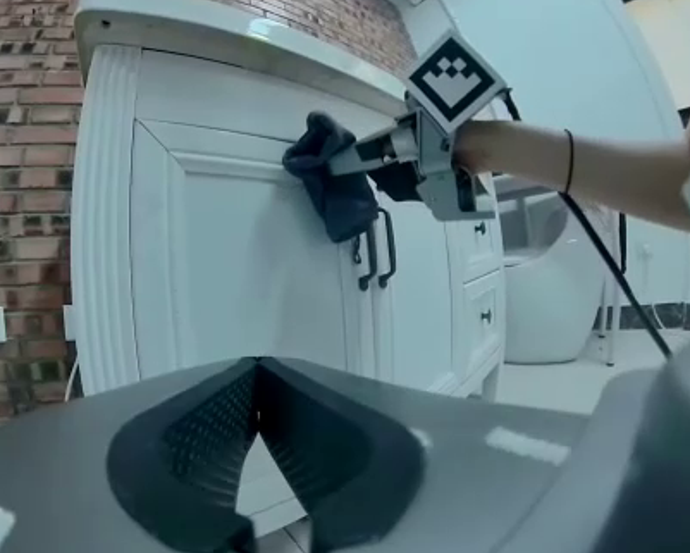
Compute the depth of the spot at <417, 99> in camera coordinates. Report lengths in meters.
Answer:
From the viewpoint of this photo, the spot at <417, 99> is 0.191 m away.
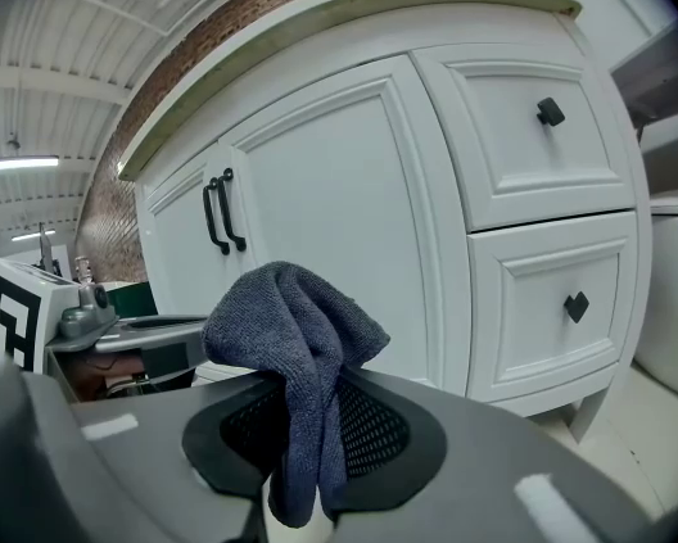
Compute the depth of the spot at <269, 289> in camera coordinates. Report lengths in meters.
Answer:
From the viewpoint of this photo, the spot at <269, 289> is 0.094 m away.
